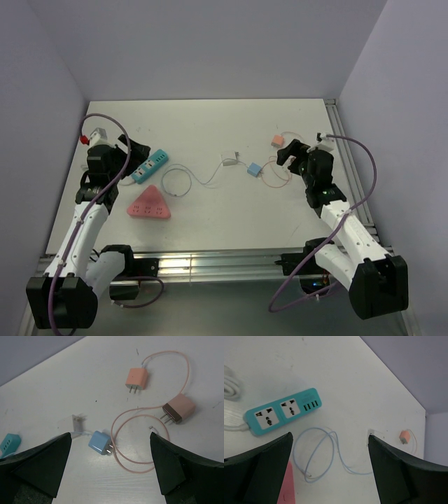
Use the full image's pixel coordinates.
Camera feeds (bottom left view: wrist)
what depth is the small blue cube-shaped charger plug at (100, 442) at
Roughly is fine. Write numbers in words.
=> twelve inches
Relative to where the hand is now, is the small blue cube-shaped charger plug at (100, 442) left or right?
=> left
